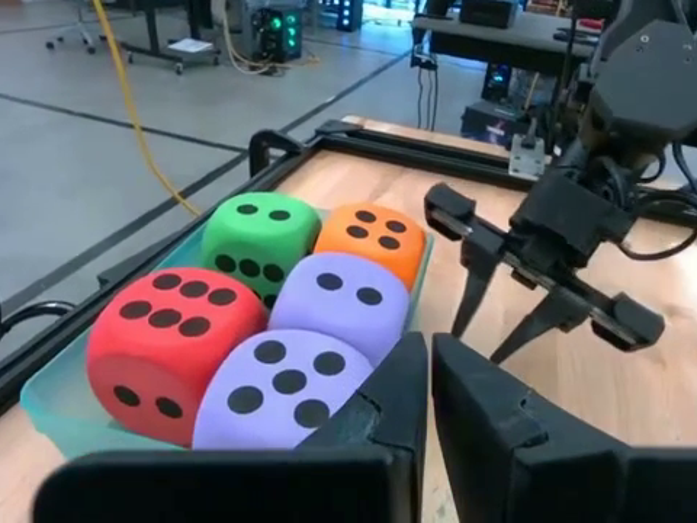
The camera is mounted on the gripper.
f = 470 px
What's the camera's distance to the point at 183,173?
The camera is separated from the point at 183,173 by 248 cm.
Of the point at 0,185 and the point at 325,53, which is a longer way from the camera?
Seen from the camera, of the point at 0,185 and the point at 325,53 the further one is the point at 325,53.
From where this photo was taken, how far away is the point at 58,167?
From the viewpoint of this photo, the point at 58,167 is 244 cm away.
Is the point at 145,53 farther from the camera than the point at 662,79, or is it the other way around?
Between the point at 145,53 and the point at 662,79, the object deeper in the scene is the point at 145,53.
